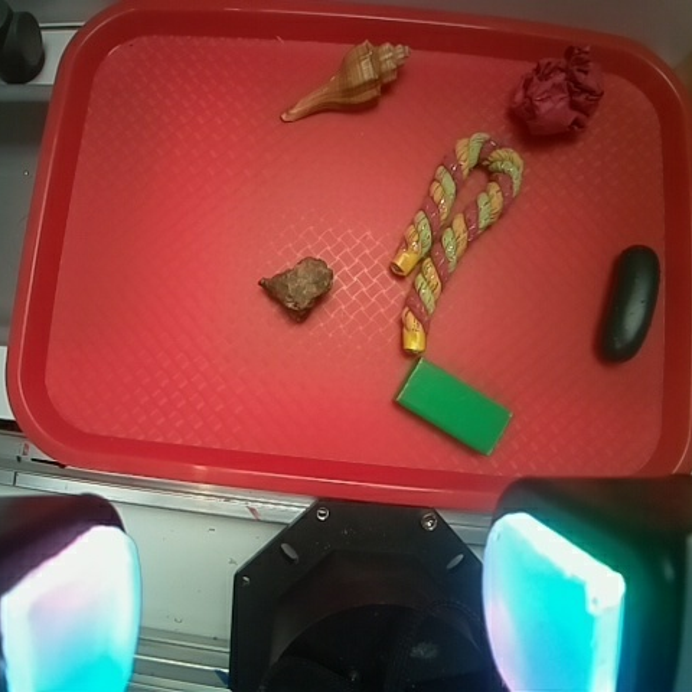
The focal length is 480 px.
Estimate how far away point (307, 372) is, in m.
0.28
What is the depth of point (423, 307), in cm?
26.9
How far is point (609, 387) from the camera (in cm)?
26.8
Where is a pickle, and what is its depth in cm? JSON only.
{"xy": [629, 302], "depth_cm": 25.8}
